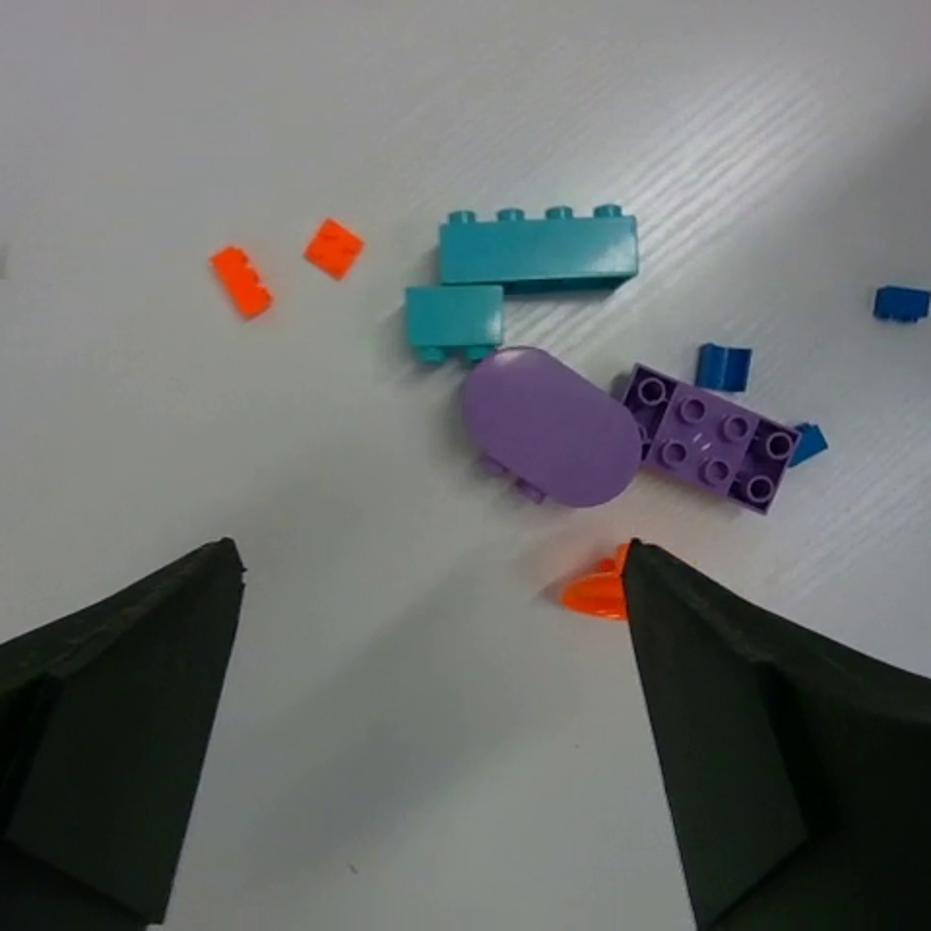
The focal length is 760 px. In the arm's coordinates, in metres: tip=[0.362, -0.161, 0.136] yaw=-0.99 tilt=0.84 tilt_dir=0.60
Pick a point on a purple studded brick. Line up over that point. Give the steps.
Purple studded brick: pixel (544, 425)
Where the gripper would land: (450, 505)
Error right in the image ≈ 0.032 m
Error up in the image ≈ 0.028 m
Image right, in the arm's axes = (cos(yaw), sin(yaw)) = (cos(-0.99), sin(-0.99)) = (0.549, -0.836)
Image up, in the arm's axes = (-sin(yaw), cos(yaw)) = (0.836, 0.549)
Move = error right * image right + error up * image up = 0.032 * (0.549, -0.836) + 0.028 * (0.836, 0.549) = (0.041, -0.011) m
Target = tip + move = (0.362, -0.161) + (0.041, -0.011) = (0.403, -0.172) m
Length of the move = sqrt(0.041^2 + (-0.011)^2) = 0.042 m
Lined up before the move (within 0.02 m)? 0.042 >= 0.02, so no
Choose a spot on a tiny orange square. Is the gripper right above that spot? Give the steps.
Tiny orange square: pixel (336, 247)
Where the gripper would land: (450, 505)
Error right in the image ≈ -0.039 m
Error up in the image ≈ 0.094 m
Image right, in the arm's axes = (cos(yaw), sin(yaw)) = (cos(-0.99), sin(-0.99)) = (0.549, -0.836)
Image up, in the arm's axes = (-sin(yaw), cos(yaw)) = (0.836, 0.549)
Move = error right * image right + error up * image up = -0.039 * (0.549, -0.836) + 0.094 * (0.836, 0.549) = (0.057, 0.084) m
Target = tip + move = (0.362, -0.161) + (0.057, 0.084) = (0.419, -0.077) m
Length of the move = sqrt(0.057^2 + 0.084^2) = 0.102 m
Lined up (within 0.02 m)? 0.102 >= 0.02, so no
